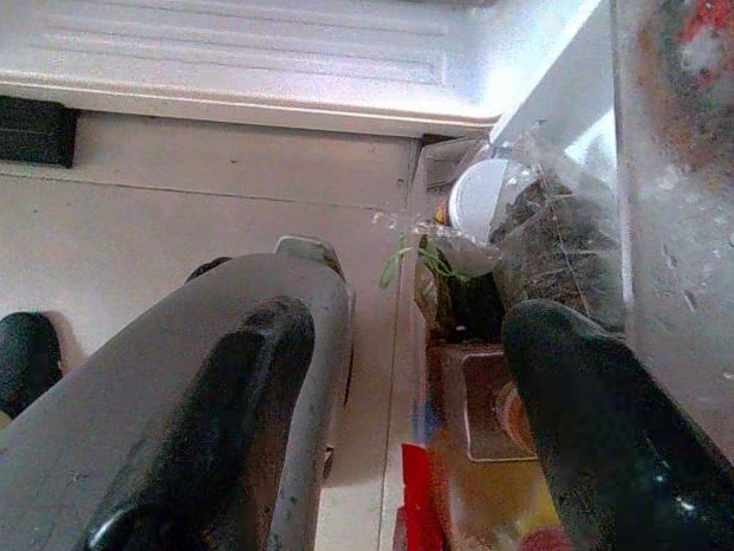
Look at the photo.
Give me the range from the camera to the surface at (390, 325). Reply in plain English.
58.4 centimeters.
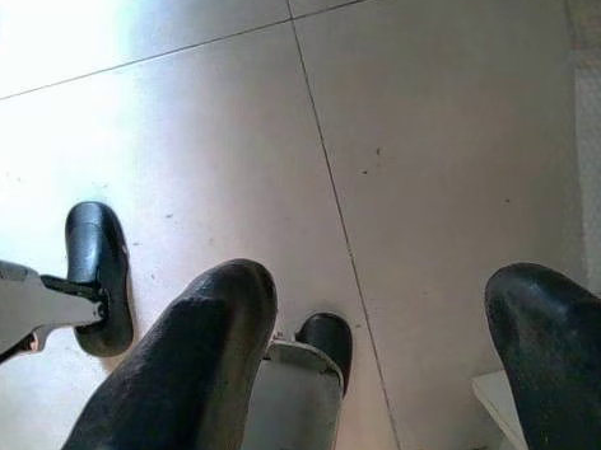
Give me the range from the camera to the surface at (372, 243). Reply in plain English.
62.3 centimeters.
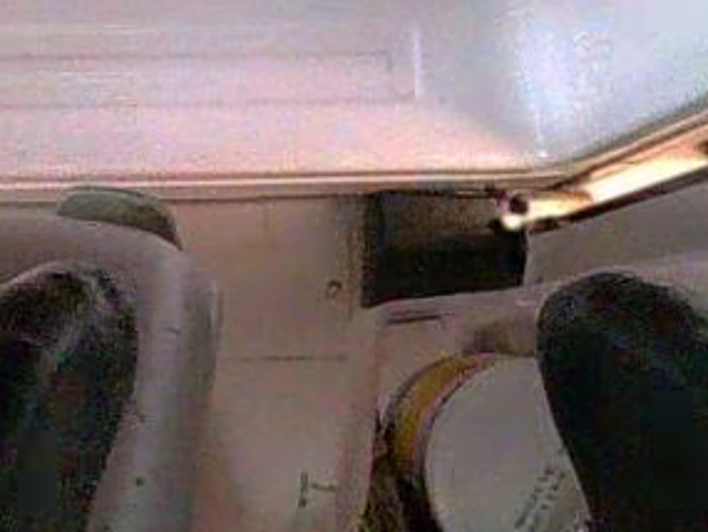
Give me the range from the camera to the surface at (366, 515). Reply in plain English.
48.0 centimeters.
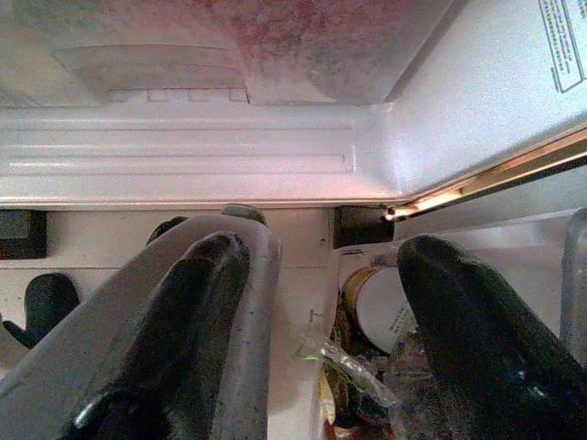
Give me the range from the camera to the surface at (270, 176). Reply in plain English.
44.6 centimeters.
